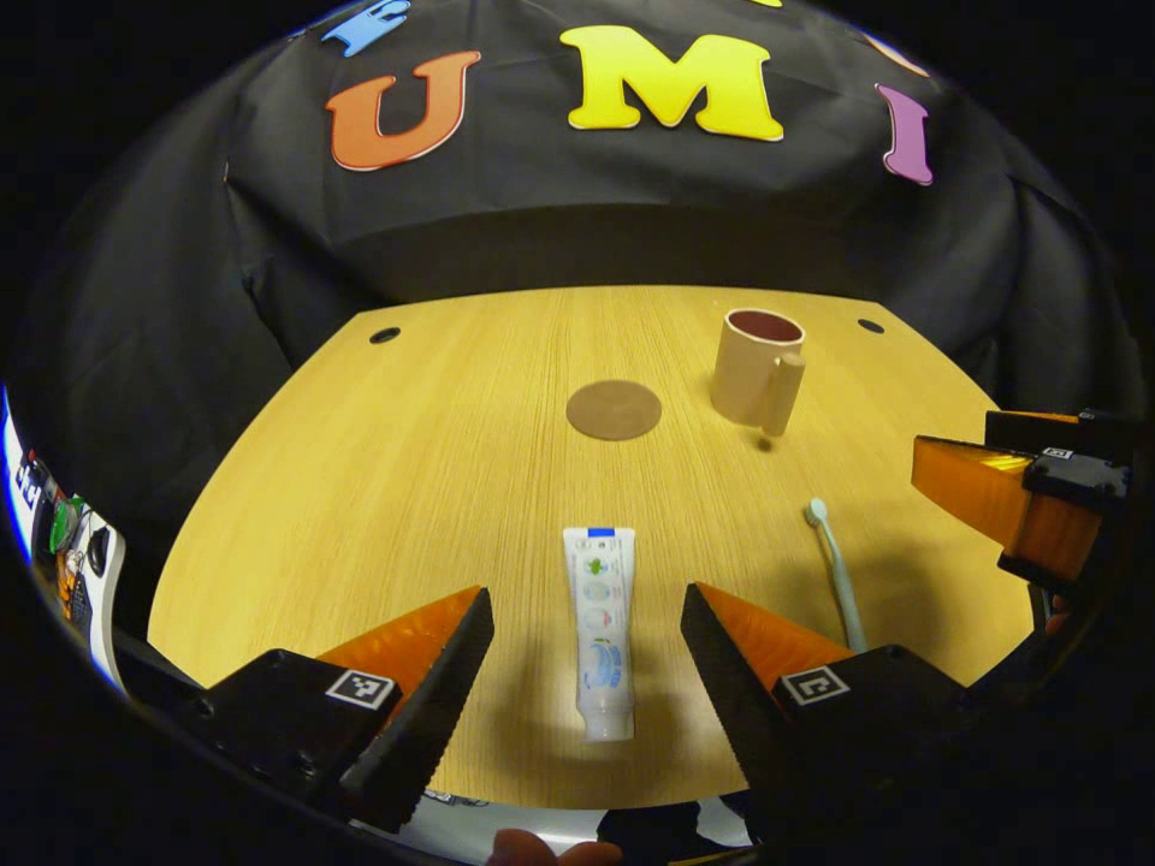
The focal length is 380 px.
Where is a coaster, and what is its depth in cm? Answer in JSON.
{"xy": [615, 408], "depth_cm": 33.2}
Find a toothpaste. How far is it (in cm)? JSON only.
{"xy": [600, 630], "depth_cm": 17.4}
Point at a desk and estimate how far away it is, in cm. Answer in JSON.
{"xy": [403, 457], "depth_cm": 29.6}
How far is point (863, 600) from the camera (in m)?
0.182
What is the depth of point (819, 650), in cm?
8.4
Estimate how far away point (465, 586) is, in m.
0.213
